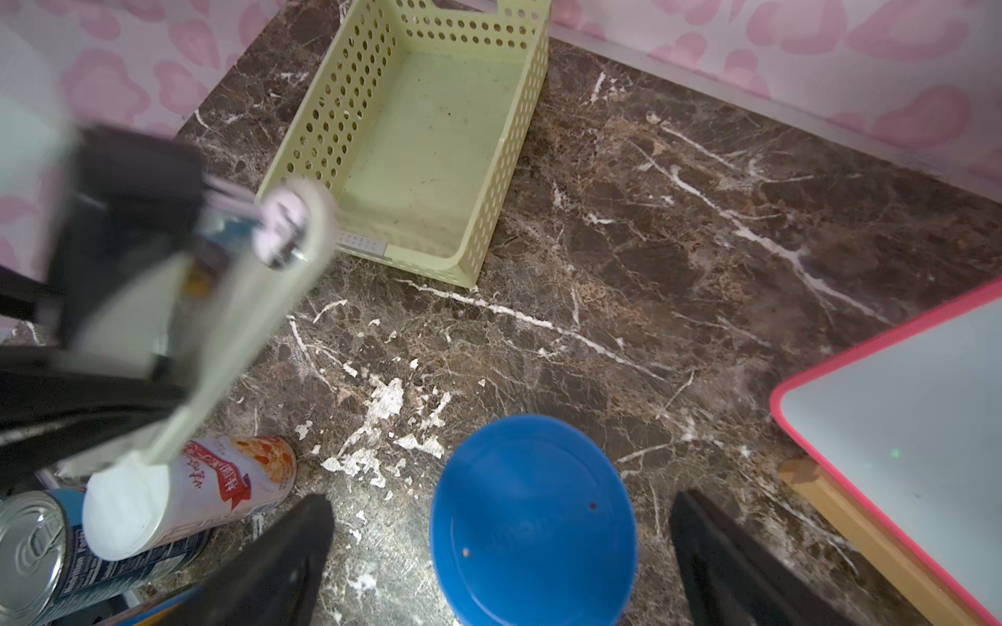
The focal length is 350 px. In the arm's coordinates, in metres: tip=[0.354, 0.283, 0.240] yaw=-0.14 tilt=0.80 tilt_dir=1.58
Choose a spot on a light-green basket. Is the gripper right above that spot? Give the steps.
Light-green basket: at (434, 152)
Spot straight below the gripper: (509, 500)
Offset right in the image ~ -0.110 m
Offset up in the image ~ 0.314 m
Image right, in the arm's axes = (cos(yaw), sin(yaw)) = (cos(-0.14), sin(-0.14)) = (0.990, -0.140)
Image up, in the arm's axes = (-sin(yaw), cos(yaw)) = (0.140, 0.990)
Move = offset right * image right + offset up * image up = -0.110 * (0.990, -0.140) + 0.314 * (0.140, 0.990) = (-0.065, 0.326) m
Target = tip + move = (0.354, 0.283) + (-0.065, 0.326) = (0.289, 0.609) m
Distance to move = sqrt((-0.065)**2 + 0.326**2) = 0.332 m
Lined up (within 0.02 m)? 0.332 >= 0.02, so no
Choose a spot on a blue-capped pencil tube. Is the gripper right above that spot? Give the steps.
Blue-capped pencil tube: at (534, 520)
Spot straight below the gripper: (509, 500)
Offset right in the image ~ 0.008 m
Offset up in the image ~ -0.005 m
Image right, in the arm's axes = (cos(yaw), sin(yaw)) = (cos(-0.14), sin(-0.14)) = (0.990, -0.140)
Image up, in the arm's axes = (-sin(yaw), cos(yaw)) = (0.140, 0.990)
Move = offset right * image right + offset up * image up = 0.008 * (0.990, -0.140) + (-0.005) * (0.140, 0.990) = (0.007, -0.006) m
Target = tip + move = (0.354, 0.283) + (0.007, -0.006) = (0.361, 0.277) m
Distance to move = sqrt(0.007**2 + (-0.006)**2) = 0.009 m
Lined up (within 0.02 m)? 0.009 < 0.02, so yes
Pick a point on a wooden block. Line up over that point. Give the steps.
Wooden block: at (846, 520)
Spot straight below the gripper: (509, 500)
Offset right in the image ~ 0.194 m
Offset up in the image ~ -0.024 m
Image right, in the arm's axes = (cos(yaw), sin(yaw)) = (cos(-0.14), sin(-0.14)) = (0.990, -0.140)
Image up, in the arm's axes = (-sin(yaw), cos(yaw)) = (0.140, 0.990)
Move = offset right * image right + offset up * image up = 0.194 * (0.990, -0.140) + (-0.024) * (0.140, 0.990) = (0.189, -0.051) m
Target = tip + move = (0.354, 0.283) + (0.189, -0.051) = (0.543, 0.232) m
Distance to move = sqrt(0.189**2 + (-0.051)**2) = 0.196 m
Already lined up (within 0.02 m)? 0.196 >= 0.02, so no
